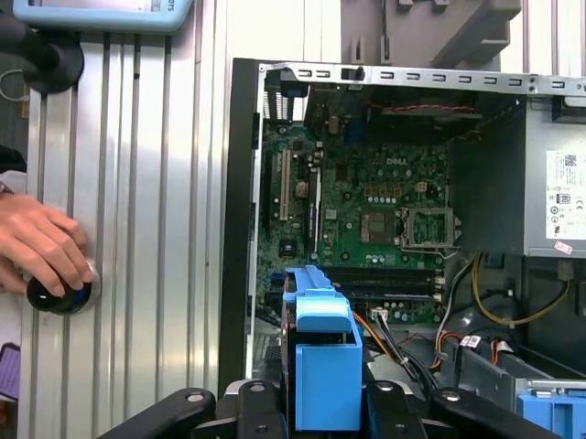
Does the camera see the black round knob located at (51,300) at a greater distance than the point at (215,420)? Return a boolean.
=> True
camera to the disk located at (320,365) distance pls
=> 114 millimeters.
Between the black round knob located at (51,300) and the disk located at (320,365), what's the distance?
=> 413 millimeters.
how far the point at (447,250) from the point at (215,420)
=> 399 millimeters.
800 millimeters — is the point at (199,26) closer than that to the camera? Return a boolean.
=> True
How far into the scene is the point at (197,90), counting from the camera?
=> 478 millimeters.
